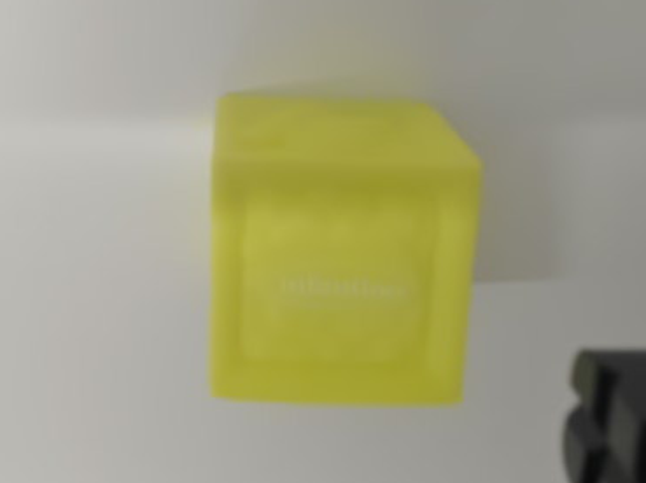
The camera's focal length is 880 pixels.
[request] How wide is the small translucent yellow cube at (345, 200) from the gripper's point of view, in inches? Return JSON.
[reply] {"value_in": 2.1}
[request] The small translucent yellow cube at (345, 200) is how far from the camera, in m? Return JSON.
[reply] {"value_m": 0.178}
